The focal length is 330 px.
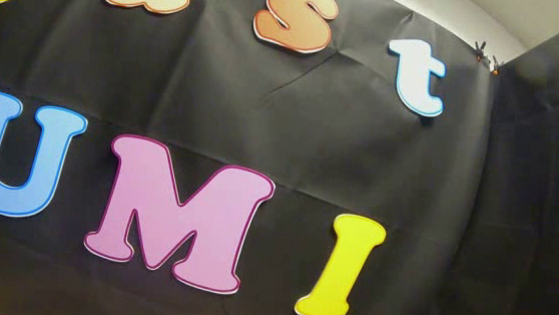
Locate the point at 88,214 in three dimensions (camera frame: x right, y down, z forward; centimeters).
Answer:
(-41.5, 13.6, 60.4)

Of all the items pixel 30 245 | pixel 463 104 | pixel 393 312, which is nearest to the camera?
pixel 30 245

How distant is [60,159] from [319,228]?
0.63 meters

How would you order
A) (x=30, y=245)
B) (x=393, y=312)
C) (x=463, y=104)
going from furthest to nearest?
(x=463, y=104)
(x=393, y=312)
(x=30, y=245)

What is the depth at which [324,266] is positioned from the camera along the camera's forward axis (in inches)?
29.15

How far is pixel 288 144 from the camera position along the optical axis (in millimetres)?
750

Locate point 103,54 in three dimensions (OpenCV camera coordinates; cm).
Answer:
(-40.7, -29.7, 65.9)

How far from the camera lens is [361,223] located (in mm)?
781

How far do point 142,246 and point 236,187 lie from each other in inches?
10.10

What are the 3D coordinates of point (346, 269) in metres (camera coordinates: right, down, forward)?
(0.178, 0.310, 0.755)

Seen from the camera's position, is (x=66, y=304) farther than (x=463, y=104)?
No

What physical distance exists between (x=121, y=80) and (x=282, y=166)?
437mm

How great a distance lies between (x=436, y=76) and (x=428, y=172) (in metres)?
0.36

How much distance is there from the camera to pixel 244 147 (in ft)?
2.36

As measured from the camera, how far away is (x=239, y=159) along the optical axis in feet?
2.34

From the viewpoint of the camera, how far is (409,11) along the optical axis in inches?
39.57

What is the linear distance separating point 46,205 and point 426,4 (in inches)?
59.22

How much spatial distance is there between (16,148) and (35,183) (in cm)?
11.0

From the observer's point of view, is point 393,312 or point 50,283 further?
point 393,312

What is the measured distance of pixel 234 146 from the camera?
712 mm

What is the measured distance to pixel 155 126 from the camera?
2.206 feet

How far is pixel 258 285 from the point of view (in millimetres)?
689
